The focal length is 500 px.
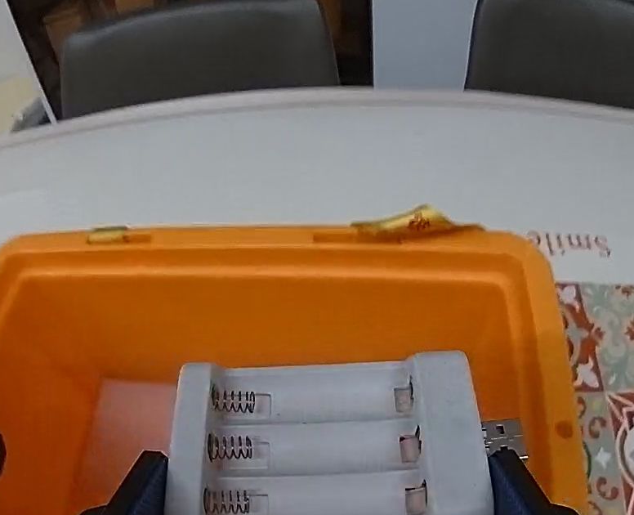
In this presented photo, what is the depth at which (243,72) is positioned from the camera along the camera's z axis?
605 mm

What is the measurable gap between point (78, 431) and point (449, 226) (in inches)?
10.67

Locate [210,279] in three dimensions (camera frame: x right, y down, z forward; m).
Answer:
(-0.052, 0.010, 0.243)

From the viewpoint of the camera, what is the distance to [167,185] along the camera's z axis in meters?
0.50

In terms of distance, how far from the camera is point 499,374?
21.8 centimetres

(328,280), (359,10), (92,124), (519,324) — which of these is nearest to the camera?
(519,324)

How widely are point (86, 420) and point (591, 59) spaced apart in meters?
0.68

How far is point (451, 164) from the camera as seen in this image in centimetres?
48.8

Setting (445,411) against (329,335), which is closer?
(445,411)

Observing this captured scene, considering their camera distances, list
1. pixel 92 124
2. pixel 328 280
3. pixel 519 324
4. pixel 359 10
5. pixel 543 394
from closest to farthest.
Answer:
1. pixel 543 394
2. pixel 519 324
3. pixel 328 280
4. pixel 92 124
5. pixel 359 10

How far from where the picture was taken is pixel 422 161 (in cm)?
49.4

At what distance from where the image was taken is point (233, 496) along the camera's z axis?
4.15 inches

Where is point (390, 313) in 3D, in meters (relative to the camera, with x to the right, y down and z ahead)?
(0.037, 0.028, 0.249)

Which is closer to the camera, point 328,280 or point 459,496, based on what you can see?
point 459,496

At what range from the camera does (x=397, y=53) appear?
98.1 cm

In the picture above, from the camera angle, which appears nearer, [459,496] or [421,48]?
[459,496]

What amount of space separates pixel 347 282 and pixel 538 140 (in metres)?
0.39

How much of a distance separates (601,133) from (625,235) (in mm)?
176

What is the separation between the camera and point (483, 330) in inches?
9.79

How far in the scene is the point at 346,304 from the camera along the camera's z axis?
247 mm

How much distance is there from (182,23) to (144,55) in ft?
0.22

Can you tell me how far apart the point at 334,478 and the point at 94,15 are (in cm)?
133.8

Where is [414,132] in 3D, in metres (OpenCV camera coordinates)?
(0.104, -0.136, 0.528)
